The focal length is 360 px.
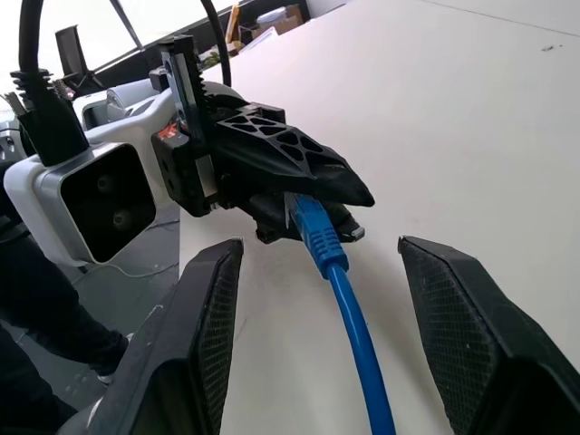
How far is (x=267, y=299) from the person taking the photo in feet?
0.736

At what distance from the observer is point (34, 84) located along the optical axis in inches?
4.90

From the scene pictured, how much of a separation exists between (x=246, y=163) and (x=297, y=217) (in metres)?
0.030

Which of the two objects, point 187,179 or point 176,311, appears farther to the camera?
point 187,179

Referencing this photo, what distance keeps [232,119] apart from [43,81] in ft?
0.235

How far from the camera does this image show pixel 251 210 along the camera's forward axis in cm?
17.0

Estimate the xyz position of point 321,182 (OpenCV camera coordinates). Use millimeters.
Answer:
(12, -12, 123)

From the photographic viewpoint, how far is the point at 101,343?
38.75 inches

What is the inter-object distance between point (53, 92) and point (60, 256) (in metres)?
0.064

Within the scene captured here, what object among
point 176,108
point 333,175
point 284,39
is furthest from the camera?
point 284,39

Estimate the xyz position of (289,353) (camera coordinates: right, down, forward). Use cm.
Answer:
(0.2, 7.4, 19.3)

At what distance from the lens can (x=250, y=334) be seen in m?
0.211

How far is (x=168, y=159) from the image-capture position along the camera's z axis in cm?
15.9

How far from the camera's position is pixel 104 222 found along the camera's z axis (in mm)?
145

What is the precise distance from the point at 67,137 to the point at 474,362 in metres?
0.150

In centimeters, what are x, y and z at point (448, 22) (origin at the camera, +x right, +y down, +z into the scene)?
(19.8, -23.8, 43.0)

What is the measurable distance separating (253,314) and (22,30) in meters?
0.174

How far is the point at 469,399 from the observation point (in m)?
0.064

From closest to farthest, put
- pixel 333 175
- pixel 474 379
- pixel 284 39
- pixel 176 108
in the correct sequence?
pixel 474 379 → pixel 333 175 → pixel 176 108 → pixel 284 39

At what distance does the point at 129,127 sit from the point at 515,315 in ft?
0.526

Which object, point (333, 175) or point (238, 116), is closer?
point (333, 175)

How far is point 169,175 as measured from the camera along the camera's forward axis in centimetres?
16.7

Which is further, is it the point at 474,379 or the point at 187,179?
the point at 187,179
